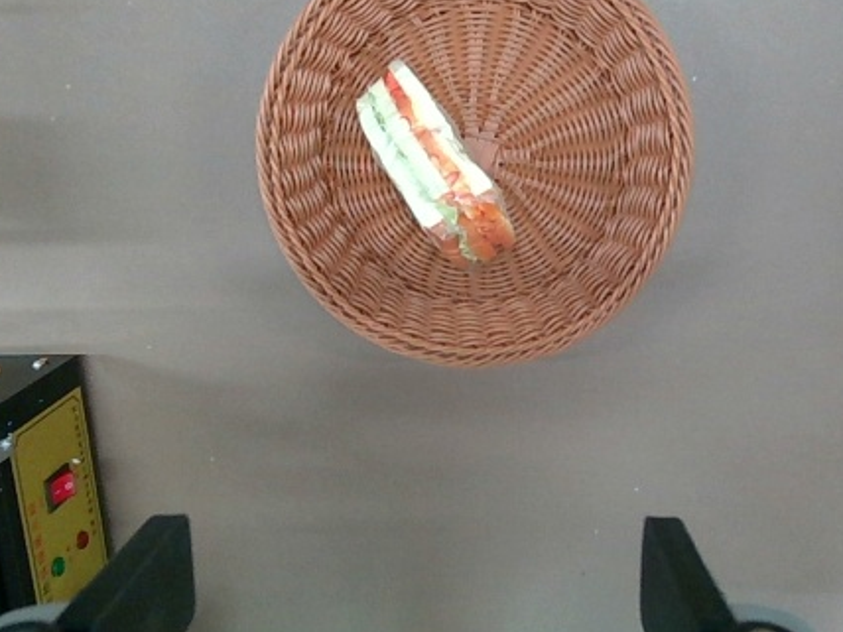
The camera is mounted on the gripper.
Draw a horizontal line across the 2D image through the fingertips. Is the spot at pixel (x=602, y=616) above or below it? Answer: below
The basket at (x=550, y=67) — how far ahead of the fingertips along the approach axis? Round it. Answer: 16 in
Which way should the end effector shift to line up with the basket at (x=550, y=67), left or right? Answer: right
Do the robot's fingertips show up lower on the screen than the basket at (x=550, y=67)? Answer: yes
